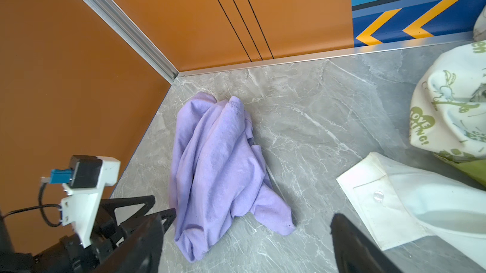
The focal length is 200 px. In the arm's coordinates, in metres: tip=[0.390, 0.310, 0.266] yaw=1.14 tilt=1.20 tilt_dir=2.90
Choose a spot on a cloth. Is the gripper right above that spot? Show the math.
Cloth: pixel (220, 183)
Going straight down, the gripper lands at: (330, 263)
Offset right in the picture ≈ -0.142 m
Offset up in the picture ≈ 0.105 m
Picture right, in the arm's axes = (cos(yaw), sin(yaw)) = (cos(1.14), sin(1.14)) = (0.418, 0.909)
Picture up, in the arm's axes = (-sin(yaw), cos(yaw)) = (-0.909, 0.418)
Move = offset right · picture right + offset up · picture up = -0.142 · (0.418, 0.909) + 0.105 · (-0.909, 0.418) = (-0.155, -0.085) m
Goal = tip + move = (0.390, 0.310) + (-0.155, -0.085) = (0.235, 0.225) m
Distance to move = √((-0.155)² + (-0.085)²) = 0.177 m
Lined up (within 0.02 m)? 0.177 ≥ 0.02, so no
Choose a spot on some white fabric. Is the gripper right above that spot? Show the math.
White fabric: pixel (445, 209)
Going straight down, the gripper lands at: (330, 263)
Offset right in the picture ≈ 0.126 m
Offset up in the picture ≈ 0.029 m
Picture right, in the arm's axes = (cos(yaw), sin(yaw)) = (cos(1.14), sin(1.14)) = (0.418, 0.909)
Picture up, in the arm's axes = (-sin(yaw), cos(yaw)) = (-0.909, 0.418)
Move = offset right · picture right + offset up · picture up = 0.126 · (0.418, 0.909) + 0.029 · (-0.909, 0.418) = (0.026, 0.127) m
Goal = tip + move = (0.390, 0.310) + (0.026, 0.127) = (0.416, 0.437) m
Distance to move = √(0.026² + 0.127²) = 0.130 m
Lined up (within 0.02 m)? 0.130 ≥ 0.02, so no
